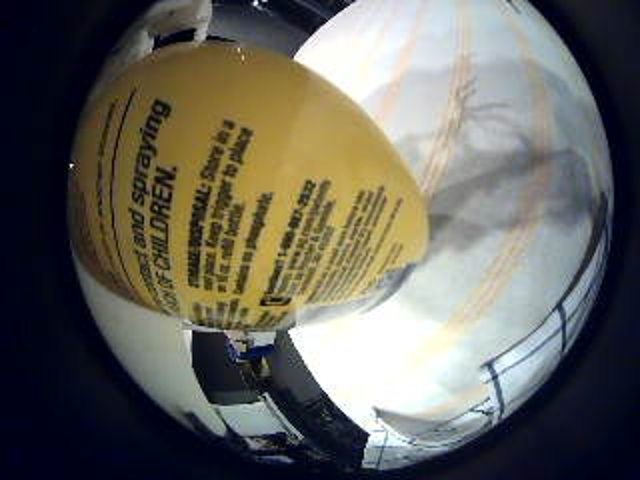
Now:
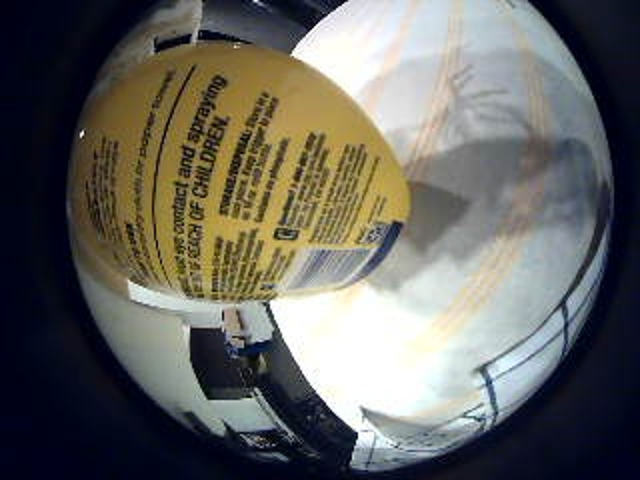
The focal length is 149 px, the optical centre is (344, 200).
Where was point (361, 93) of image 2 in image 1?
[370, 99]
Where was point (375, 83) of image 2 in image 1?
[381, 90]
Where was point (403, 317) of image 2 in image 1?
[414, 320]
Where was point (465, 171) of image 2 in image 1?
[472, 182]
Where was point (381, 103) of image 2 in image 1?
[388, 111]
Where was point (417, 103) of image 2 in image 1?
[425, 112]
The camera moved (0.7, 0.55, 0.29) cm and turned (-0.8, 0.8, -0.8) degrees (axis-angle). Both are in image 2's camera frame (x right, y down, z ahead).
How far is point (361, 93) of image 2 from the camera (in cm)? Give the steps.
Match in image 1: (370, 99)
Lens distortion: too large to triangulate
Depth ≈ 13.7 cm
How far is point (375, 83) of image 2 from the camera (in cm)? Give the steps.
Match in image 1: (381, 90)
Lens distortion: too large to triangulate
Depth ≈ 12.6 cm
